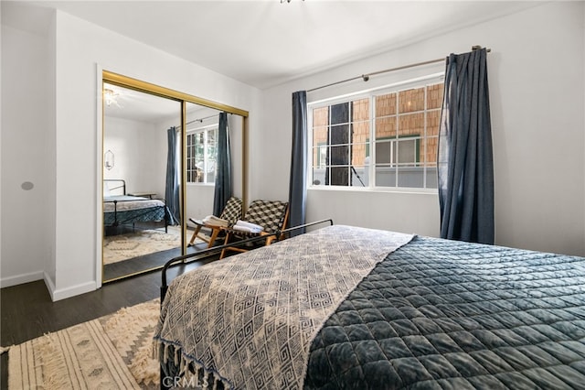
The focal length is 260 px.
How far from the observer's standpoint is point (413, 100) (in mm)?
2961

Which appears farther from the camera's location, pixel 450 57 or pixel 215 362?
pixel 450 57

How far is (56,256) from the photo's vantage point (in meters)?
2.32

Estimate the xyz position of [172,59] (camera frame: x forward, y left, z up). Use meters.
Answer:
(3.11, 1.44, 1.63)

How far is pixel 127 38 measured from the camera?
273 centimetres

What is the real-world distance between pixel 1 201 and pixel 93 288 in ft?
4.15

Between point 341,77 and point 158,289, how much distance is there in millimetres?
3225

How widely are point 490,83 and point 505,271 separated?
6.27ft

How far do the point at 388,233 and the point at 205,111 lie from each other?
2.85 meters

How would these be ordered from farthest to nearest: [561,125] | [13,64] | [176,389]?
[13,64] → [561,125] → [176,389]

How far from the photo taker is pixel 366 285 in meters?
1.12

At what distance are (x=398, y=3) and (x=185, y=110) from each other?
2.57 metres

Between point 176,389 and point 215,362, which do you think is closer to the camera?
point 215,362

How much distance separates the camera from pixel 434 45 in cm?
266

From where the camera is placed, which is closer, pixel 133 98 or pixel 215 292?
pixel 215 292

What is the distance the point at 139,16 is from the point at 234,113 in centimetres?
170

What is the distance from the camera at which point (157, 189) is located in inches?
127

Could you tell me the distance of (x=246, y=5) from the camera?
222 centimetres

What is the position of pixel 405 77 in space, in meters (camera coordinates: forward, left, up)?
(2.84, -1.24, 1.29)

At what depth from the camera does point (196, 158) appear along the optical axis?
137 inches

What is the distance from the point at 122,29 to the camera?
259 cm

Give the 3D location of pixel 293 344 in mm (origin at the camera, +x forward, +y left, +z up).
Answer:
(801, -4, -462)

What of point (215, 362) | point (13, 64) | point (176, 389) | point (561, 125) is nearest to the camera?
point (215, 362)
